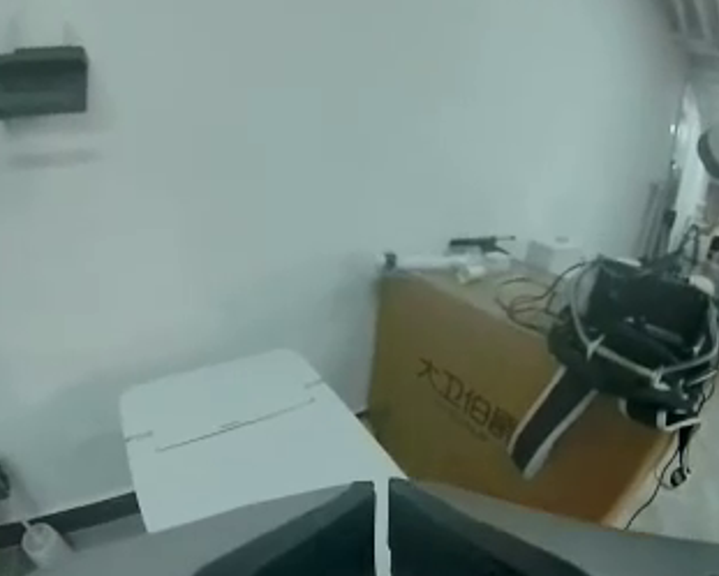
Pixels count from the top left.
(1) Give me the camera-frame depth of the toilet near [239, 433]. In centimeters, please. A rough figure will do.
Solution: From where the picture was taken, the toilet near [239, 433] is about 56 centimetres away.
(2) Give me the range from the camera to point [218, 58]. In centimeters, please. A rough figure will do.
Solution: From the lens, point [218, 58] is about 60 centimetres away.
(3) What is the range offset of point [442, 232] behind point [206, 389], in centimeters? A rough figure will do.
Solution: Subtracting the depth of point [206, 389] from that of point [442, 232] gives 50 centimetres.
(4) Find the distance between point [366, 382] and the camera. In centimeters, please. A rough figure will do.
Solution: Relative to the camera, point [366, 382] sits at a depth of 118 centimetres.
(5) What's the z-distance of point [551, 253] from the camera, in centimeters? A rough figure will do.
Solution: The depth at point [551, 253] is 126 centimetres.
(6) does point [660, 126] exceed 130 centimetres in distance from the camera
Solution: Yes
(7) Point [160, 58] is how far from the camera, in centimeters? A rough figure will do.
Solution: The distance from the camera to point [160, 58] comes out to 54 centimetres.
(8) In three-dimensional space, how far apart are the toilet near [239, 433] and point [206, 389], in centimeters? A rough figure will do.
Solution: The distance of the toilet near [239, 433] from point [206, 389] is about 14 centimetres.
